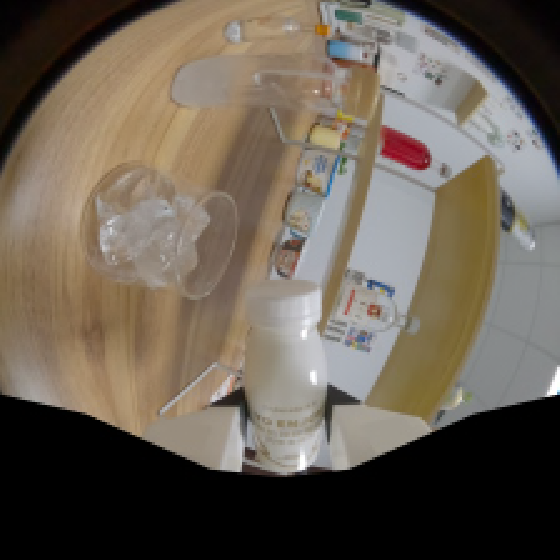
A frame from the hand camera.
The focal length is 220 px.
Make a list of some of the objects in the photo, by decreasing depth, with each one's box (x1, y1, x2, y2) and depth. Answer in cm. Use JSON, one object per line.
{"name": "clear glass bottle", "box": [338, 285, 420, 335], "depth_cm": 18.7}
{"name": "red bottle", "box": [380, 125, 450, 178], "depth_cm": 16.9}
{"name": "wooden shelf", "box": [318, 75, 382, 332], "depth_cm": 16.3}
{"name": "clear glass with ice", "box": [82, 162, 238, 300], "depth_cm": 9.0}

